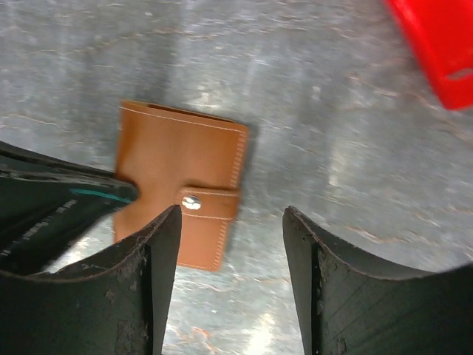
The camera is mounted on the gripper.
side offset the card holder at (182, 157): 2.9 centimetres left
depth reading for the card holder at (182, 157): 17.7 centimetres
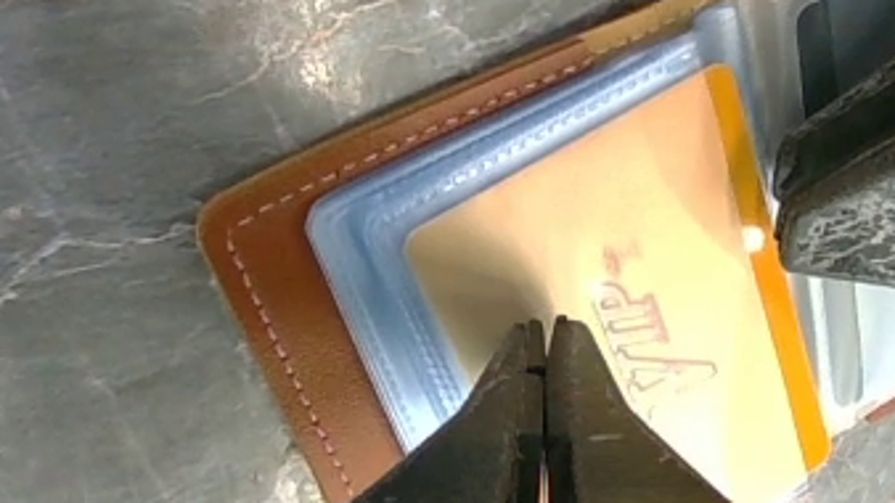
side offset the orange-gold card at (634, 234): 1.3 centimetres right
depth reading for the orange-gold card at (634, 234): 15.6 centimetres
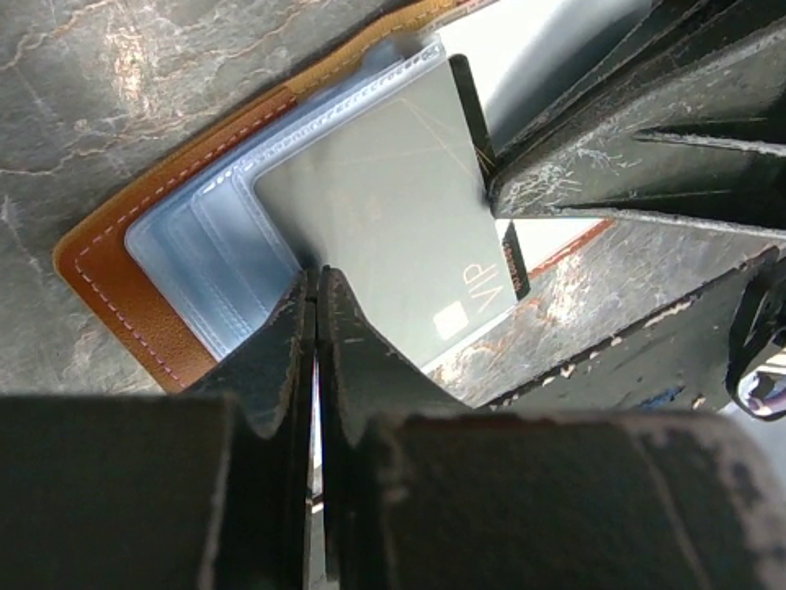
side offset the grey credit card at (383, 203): 1.6 centimetres right
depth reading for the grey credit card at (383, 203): 14.9 centimetres
